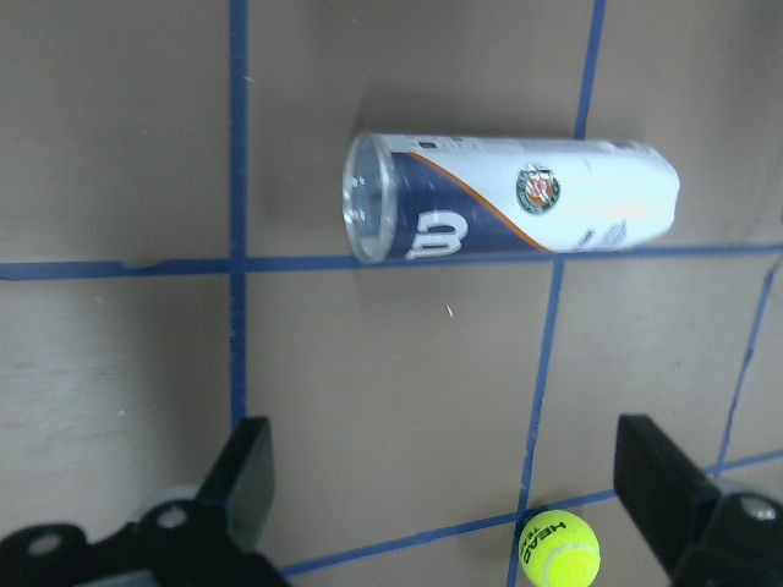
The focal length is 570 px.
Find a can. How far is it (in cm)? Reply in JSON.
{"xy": [422, 196], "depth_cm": 30.4}
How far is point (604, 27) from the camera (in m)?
0.40
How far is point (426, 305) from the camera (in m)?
0.41
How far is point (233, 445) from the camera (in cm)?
12.8
